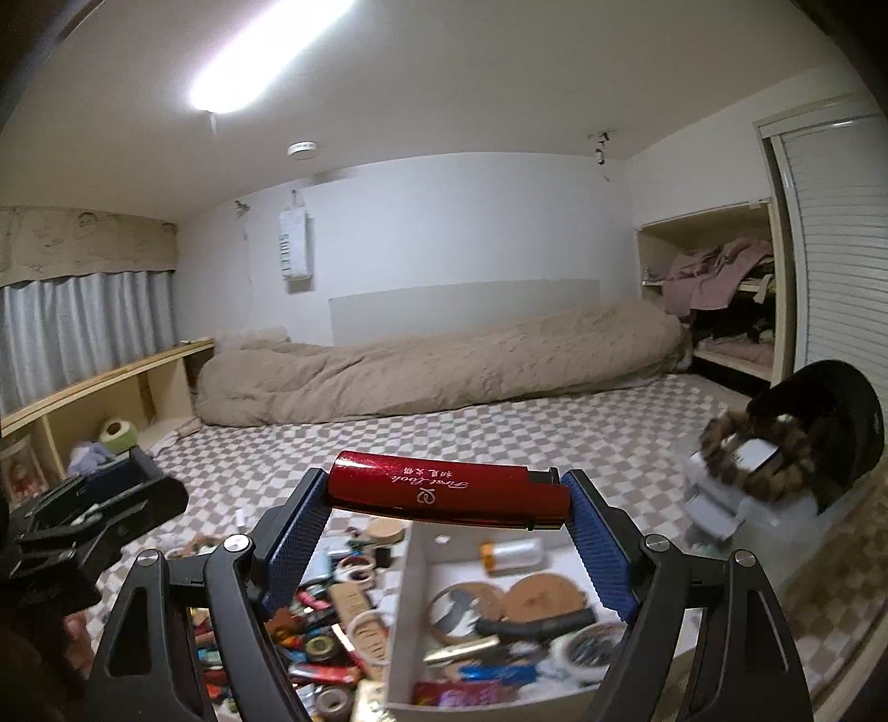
(1) From the red lighter located at [438, 489], in which camera directions and by how much does the white box located at [408, 561] lie? Left/right, up/down, forward/back please. In inches, please. Positive means right and up and forward.
Solution: -1.6, -6.6, 9.6
(2) Is the red lighter narrow enough to fit in the gripper, which opens to 1.8 in?
Solution: Yes.
